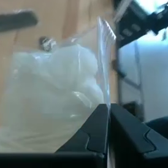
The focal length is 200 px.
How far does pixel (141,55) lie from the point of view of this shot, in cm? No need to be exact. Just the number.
260
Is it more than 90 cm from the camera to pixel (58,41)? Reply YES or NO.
NO
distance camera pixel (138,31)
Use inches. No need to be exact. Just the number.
31
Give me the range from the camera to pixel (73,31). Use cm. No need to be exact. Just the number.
46
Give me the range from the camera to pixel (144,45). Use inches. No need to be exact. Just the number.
108
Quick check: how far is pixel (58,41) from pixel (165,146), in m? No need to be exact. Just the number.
0.38
